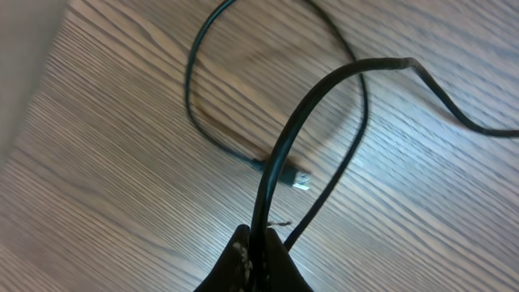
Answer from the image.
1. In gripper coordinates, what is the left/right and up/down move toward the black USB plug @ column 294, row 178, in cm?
Right 2.8 centimetres / down 4.4 centimetres.
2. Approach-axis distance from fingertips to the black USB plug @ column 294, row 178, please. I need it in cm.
About 10.9 centimetres.
